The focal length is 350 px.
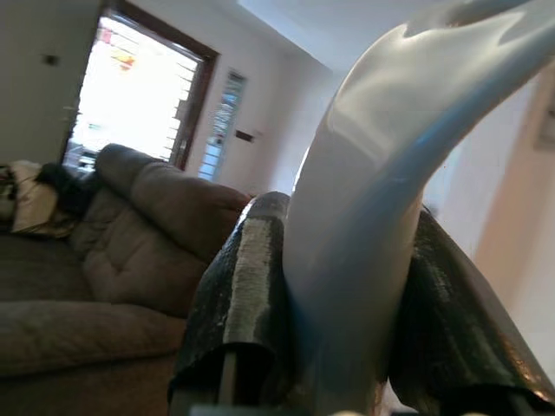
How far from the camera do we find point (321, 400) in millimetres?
63

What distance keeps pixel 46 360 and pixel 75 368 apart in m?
0.062

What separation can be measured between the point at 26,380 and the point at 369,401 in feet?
3.075

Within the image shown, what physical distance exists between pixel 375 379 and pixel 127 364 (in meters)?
0.938

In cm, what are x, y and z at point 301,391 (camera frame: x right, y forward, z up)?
(0.4, 6.2, -3.3)

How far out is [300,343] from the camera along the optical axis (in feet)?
0.198

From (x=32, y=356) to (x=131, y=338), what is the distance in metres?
0.195

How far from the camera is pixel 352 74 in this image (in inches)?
2.57

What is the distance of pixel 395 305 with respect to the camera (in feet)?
0.190

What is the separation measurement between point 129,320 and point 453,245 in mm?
955

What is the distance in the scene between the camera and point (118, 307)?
3.042ft

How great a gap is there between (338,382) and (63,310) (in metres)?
0.970

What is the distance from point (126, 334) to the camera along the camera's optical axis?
0.842 meters

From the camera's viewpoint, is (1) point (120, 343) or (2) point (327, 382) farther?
(1) point (120, 343)

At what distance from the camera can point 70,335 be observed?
788 mm

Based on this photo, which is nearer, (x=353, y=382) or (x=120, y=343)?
(x=353, y=382)

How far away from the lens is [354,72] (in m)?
0.065

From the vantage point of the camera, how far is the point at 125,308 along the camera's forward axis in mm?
937

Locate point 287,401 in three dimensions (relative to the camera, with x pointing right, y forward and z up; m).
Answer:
(0.002, 0.062, -0.035)

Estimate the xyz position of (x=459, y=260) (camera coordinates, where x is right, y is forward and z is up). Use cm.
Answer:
(3.1, 5.9, -1.0)
